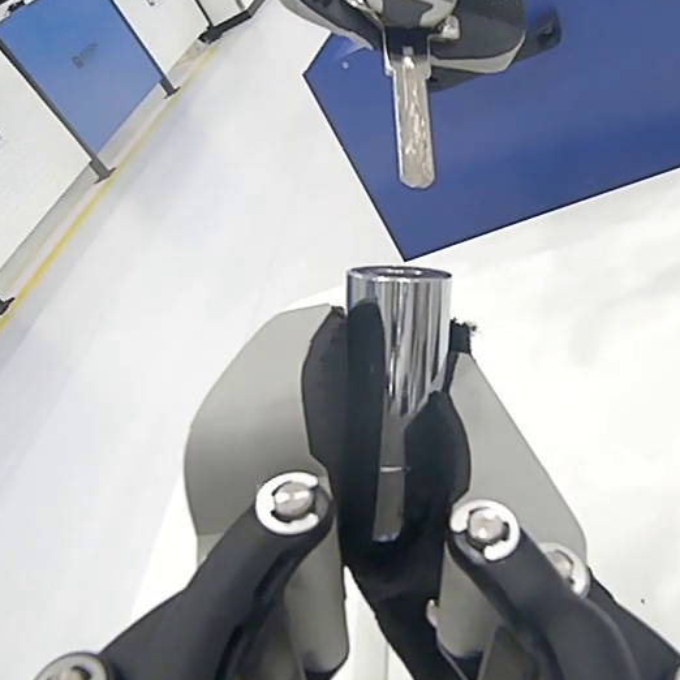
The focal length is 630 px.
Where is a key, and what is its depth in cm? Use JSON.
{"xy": [408, 123], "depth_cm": 12.9}
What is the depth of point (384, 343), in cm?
10.9
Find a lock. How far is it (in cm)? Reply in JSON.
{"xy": [401, 351], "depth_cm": 10.9}
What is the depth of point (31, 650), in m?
1.453
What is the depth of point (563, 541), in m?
0.090
